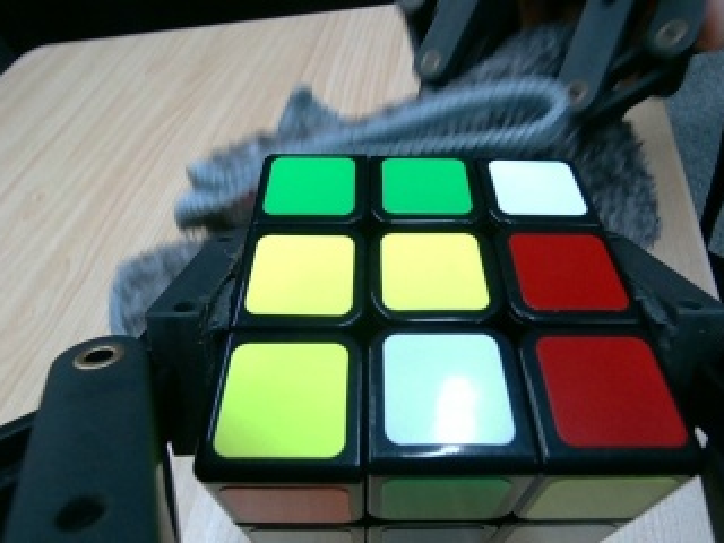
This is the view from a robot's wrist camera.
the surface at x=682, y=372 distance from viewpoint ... 7.3 centimeters
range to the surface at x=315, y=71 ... 39.4 centimeters
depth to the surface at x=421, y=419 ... 6.4 centimeters
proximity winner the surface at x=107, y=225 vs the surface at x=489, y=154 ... the surface at x=489, y=154
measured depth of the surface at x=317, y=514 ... 6.9 centimeters
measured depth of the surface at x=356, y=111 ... 34.6 centimeters
